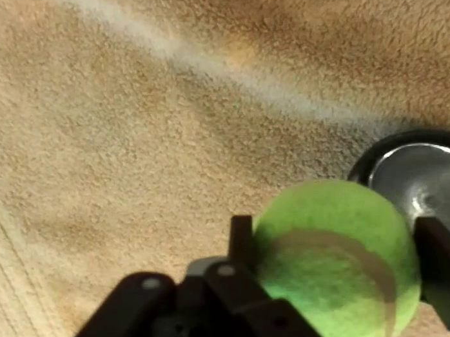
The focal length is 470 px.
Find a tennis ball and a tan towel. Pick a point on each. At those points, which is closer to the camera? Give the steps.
Tennis ball: at (336, 266), depth ≈ 13.8 cm
Tan towel: at (84, 102), depth ≈ 29.9 cm
Comparison: 13.8 < 29.9
Closer to the camera: tennis ball
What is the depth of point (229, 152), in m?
0.28
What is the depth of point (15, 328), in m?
0.36
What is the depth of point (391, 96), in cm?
24.8
